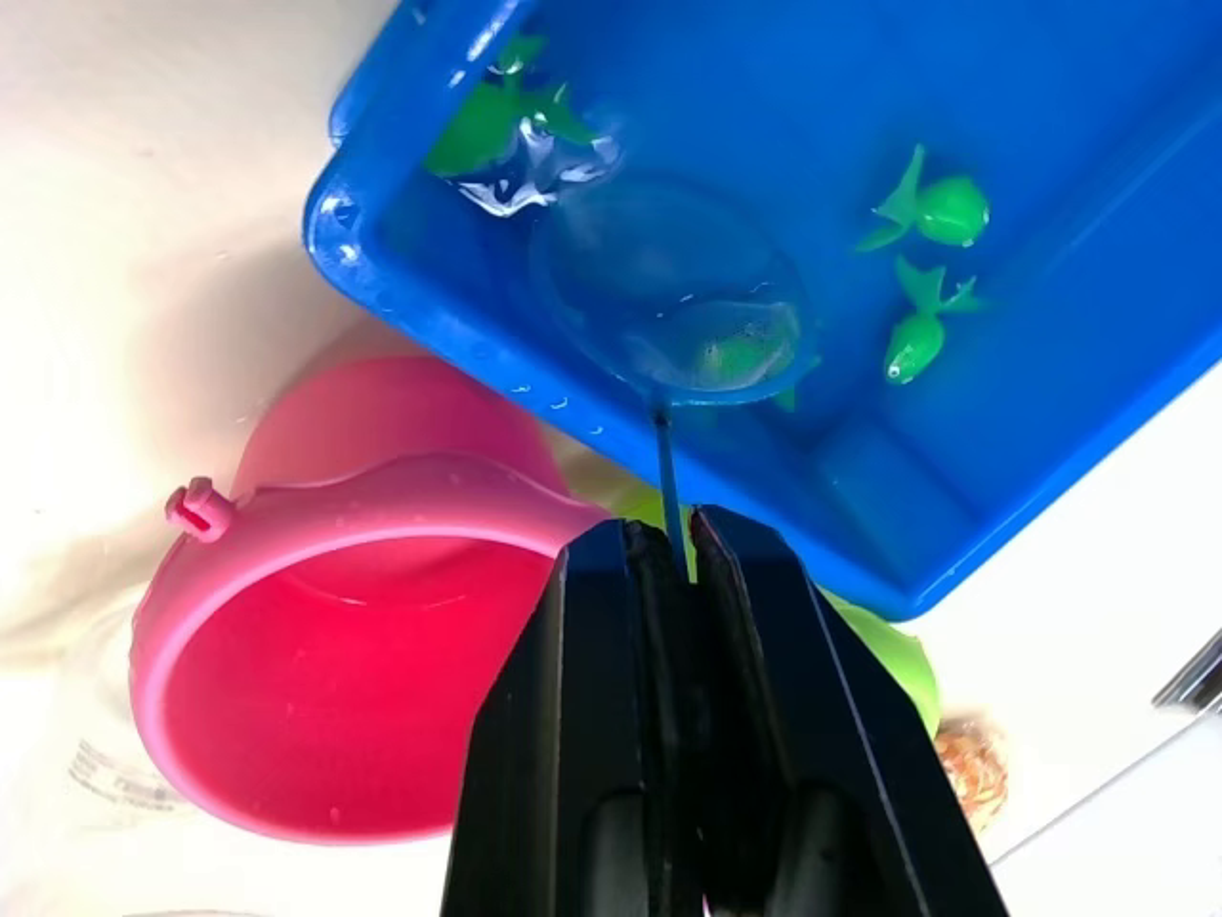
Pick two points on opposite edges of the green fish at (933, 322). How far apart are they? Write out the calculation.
Physical size ≈ 2.9 cm
Edge pixels: (928, 364), (940, 265)
Size in pixels = √((940 − 928)² + (364 − 265)²) = 100 px
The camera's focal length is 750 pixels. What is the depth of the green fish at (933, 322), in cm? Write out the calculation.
Distance from the camera = focal length × physical size ÷ size in pixels = 750 × 2.9 ÷ 100 = 21.8 cm
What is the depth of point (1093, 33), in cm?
19.2
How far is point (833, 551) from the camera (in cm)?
20.3
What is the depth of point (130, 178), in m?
0.16
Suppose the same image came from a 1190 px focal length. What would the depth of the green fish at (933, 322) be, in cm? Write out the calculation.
Distance from the camera = focal length × physical size ÷ size in pixels = 1190 × 2.9 ÷ 100 = 34.5 cm
